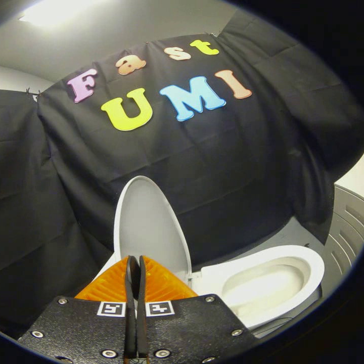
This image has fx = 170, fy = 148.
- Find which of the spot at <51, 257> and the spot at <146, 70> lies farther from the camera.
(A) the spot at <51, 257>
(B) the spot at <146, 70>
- B
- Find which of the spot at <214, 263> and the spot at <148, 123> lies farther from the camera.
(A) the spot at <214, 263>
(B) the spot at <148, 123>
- A
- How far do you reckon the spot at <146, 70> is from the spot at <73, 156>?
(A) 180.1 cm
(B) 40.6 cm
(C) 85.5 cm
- C
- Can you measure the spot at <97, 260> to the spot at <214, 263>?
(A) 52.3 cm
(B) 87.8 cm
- B
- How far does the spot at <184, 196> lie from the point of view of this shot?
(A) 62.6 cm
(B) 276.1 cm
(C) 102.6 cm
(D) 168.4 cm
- C
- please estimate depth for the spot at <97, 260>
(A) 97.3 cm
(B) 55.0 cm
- A
